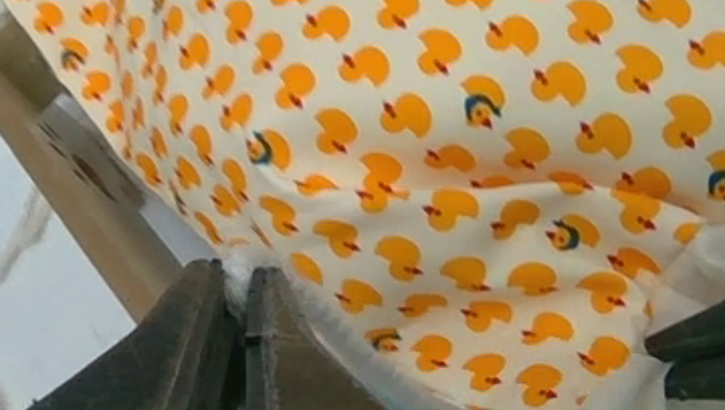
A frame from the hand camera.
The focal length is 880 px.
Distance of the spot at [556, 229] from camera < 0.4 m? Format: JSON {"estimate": true}
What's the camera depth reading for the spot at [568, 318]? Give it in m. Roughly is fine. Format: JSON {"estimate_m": 0.29}
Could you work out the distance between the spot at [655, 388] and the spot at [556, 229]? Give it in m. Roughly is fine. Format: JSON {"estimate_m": 0.06}
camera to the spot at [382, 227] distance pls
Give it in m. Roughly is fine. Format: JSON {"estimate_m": 0.29}
